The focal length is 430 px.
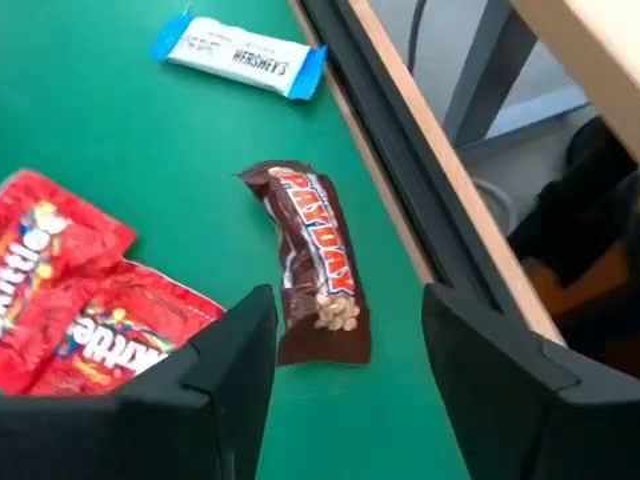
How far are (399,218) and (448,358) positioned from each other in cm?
11.1

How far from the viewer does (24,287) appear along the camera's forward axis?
18.0cm

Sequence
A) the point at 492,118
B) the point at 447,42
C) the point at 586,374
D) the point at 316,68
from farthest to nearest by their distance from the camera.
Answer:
the point at 447,42 → the point at 492,118 → the point at 316,68 → the point at 586,374

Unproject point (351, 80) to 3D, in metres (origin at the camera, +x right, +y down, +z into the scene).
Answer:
(0.015, -0.078, 0.211)

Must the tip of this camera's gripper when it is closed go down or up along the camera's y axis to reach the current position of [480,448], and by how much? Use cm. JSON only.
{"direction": "down", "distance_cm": 2.0}

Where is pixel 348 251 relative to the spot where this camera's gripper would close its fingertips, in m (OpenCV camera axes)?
(0.005, -0.014, 0.061)

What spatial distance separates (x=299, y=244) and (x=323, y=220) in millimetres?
13

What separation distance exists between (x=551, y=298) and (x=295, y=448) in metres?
0.705

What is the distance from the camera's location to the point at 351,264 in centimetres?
16.9

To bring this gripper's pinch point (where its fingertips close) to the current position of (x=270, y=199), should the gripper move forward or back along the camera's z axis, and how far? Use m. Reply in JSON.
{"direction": "forward", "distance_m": 0.066}

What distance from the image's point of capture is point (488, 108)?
0.910 metres

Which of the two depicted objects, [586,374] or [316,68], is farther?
[316,68]

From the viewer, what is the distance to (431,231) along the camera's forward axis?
0.181 metres

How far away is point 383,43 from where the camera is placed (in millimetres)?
226

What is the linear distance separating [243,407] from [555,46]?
243mm

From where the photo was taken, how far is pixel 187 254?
19.4cm

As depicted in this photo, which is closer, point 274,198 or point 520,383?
point 520,383

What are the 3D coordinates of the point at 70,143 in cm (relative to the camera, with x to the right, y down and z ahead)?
(-13.1, -5.1, 22.0)

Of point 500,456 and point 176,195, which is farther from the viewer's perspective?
point 176,195

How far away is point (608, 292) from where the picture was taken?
546 millimetres

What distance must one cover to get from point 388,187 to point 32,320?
6.54 inches

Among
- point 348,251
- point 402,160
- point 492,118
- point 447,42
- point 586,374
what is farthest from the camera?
point 447,42

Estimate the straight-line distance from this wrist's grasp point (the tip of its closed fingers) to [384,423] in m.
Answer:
0.078

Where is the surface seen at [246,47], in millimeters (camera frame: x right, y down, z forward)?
(-39, -102, 225)

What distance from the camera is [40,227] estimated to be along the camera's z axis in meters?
0.187

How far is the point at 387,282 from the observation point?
7.32 inches

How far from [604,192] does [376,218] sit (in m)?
0.577
